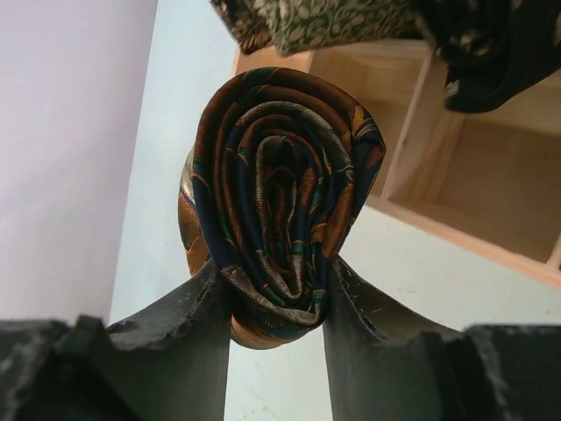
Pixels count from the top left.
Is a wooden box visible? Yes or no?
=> yes
